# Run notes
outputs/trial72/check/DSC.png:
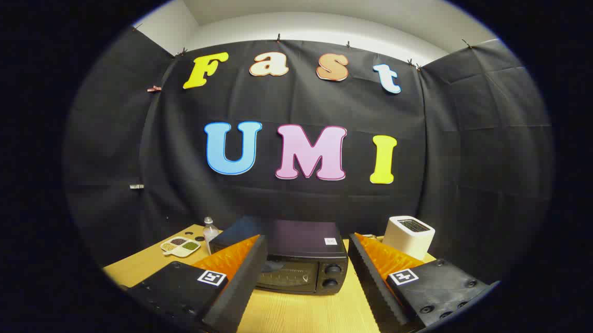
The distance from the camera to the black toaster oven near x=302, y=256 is 311 mm.
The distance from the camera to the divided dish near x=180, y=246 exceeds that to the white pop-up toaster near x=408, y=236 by 78 mm.
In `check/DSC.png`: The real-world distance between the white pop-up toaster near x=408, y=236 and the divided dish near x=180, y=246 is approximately 871 mm.
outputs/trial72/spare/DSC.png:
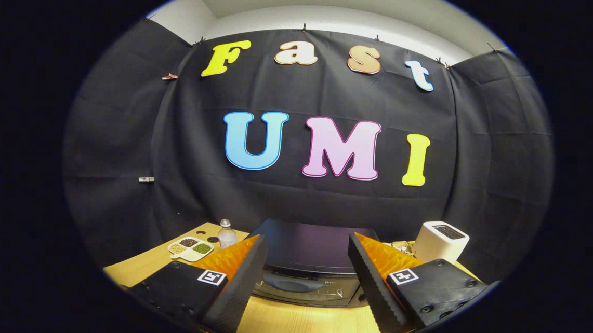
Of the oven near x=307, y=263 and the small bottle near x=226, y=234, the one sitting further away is the small bottle.
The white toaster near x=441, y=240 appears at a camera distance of 336 mm.
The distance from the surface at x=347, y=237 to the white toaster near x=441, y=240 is 340 mm.
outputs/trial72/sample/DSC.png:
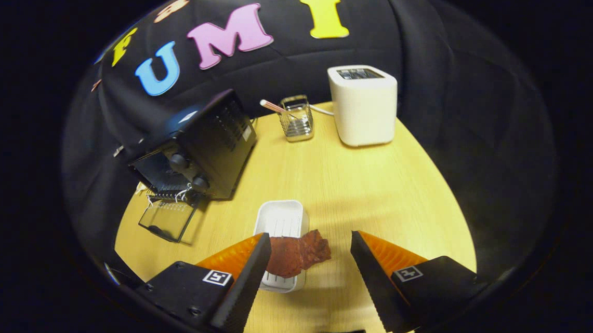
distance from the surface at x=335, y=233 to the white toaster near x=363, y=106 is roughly 258 mm
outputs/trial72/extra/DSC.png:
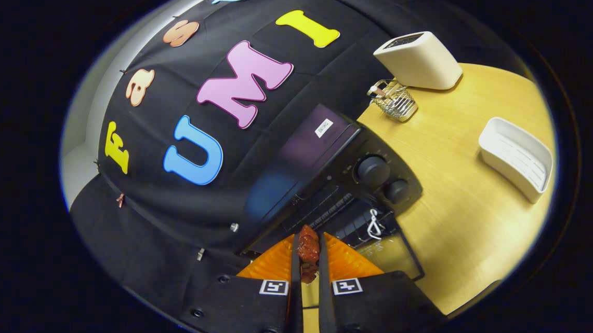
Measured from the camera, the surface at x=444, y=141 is 233 mm away.
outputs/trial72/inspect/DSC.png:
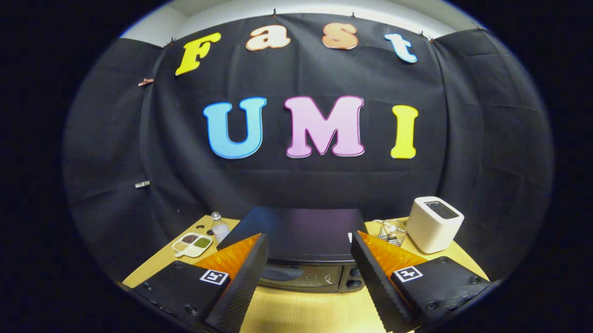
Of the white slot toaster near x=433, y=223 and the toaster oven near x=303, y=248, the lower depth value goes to the toaster oven.
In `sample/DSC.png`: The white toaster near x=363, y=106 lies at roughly 283 mm from the camera.
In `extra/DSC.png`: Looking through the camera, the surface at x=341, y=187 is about 191 mm away.
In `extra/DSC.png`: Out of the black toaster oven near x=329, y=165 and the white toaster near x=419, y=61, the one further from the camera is the white toaster.
